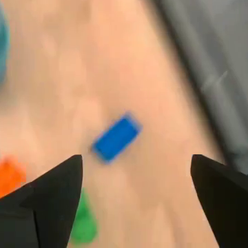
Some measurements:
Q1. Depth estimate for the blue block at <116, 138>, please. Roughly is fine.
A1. From the lens, the blue block at <116, 138> is about 11 inches away.

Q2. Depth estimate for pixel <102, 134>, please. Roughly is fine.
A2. From the lens, pixel <102, 134> is about 12 inches away.

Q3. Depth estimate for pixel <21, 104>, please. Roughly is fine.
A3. From the lens, pixel <21, 104> is about 11 inches away.

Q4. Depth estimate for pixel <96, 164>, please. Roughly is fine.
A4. From the lens, pixel <96, 164> is about 11 inches away.

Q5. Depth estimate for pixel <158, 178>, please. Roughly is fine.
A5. From the lens, pixel <158, 178> is about 12 inches away.

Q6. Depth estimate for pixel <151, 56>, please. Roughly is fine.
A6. From the lens, pixel <151, 56> is about 14 inches away.

